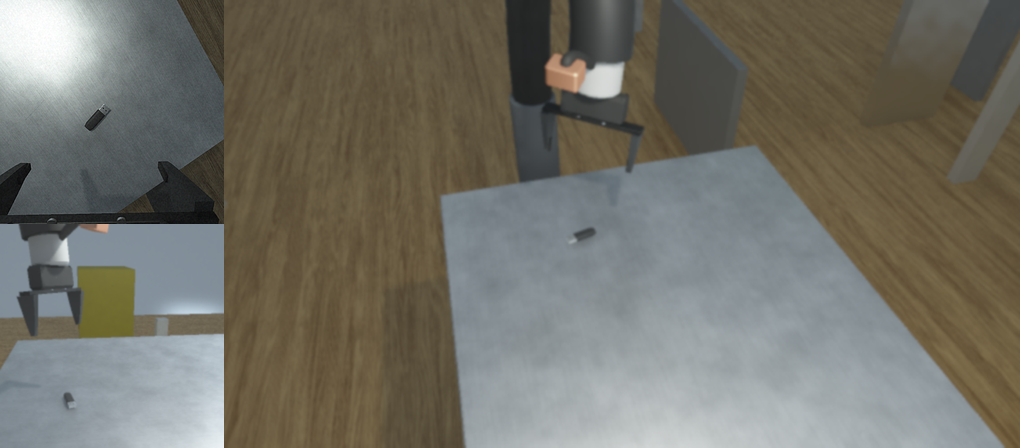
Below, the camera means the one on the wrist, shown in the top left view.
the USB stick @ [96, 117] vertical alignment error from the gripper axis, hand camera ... Up by 0.1 inches
